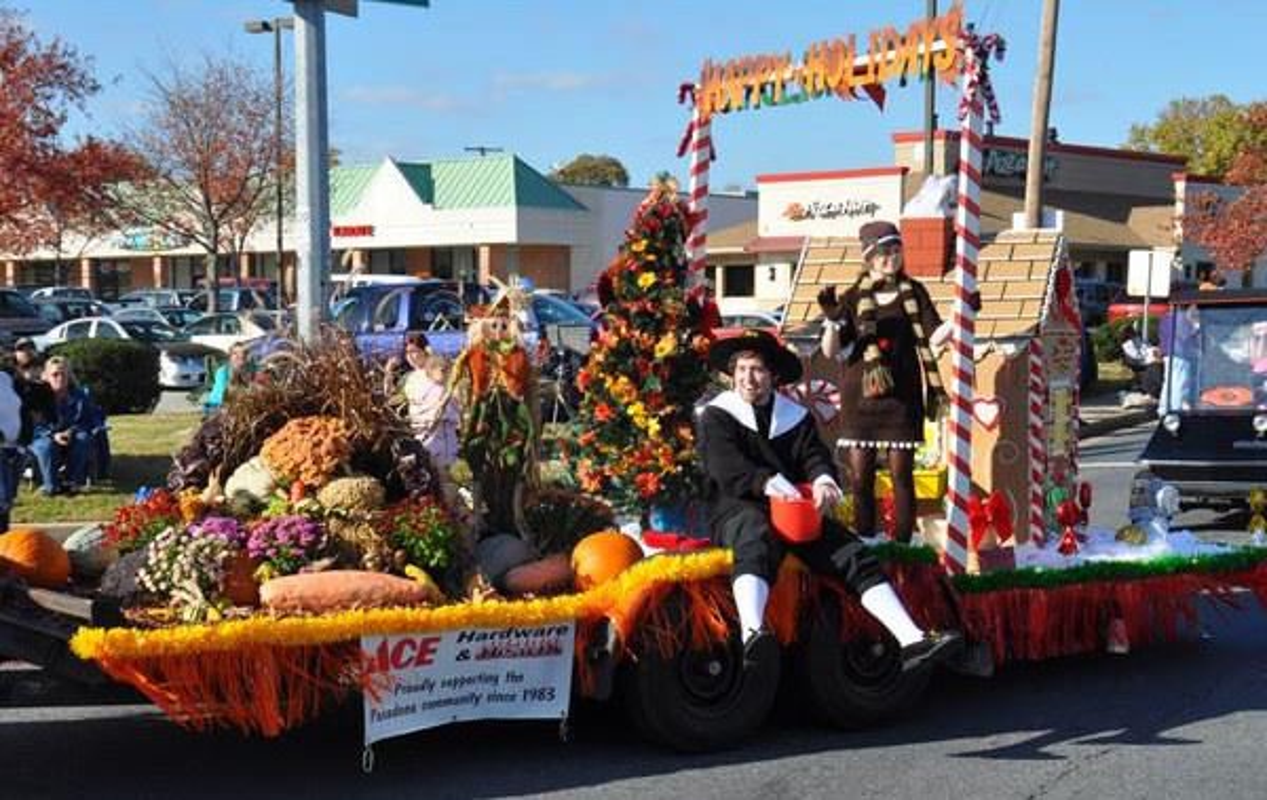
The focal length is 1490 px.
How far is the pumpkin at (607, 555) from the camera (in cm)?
621.1
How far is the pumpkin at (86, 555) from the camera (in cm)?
613.3
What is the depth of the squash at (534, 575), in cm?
618.8
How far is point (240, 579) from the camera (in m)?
5.684
